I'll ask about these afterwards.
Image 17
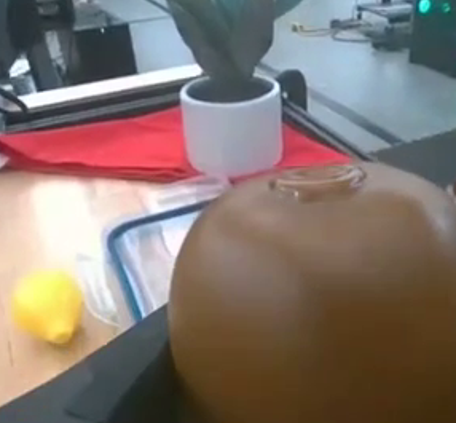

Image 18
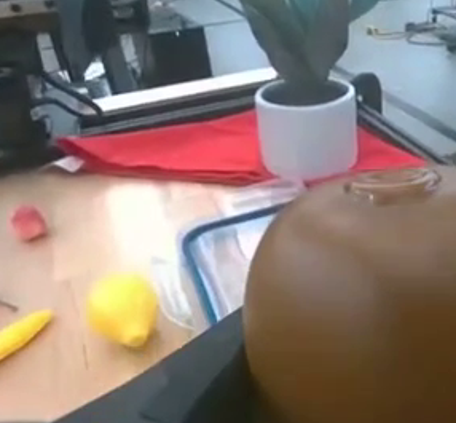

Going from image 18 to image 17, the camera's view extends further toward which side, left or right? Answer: right
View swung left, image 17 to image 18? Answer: yes
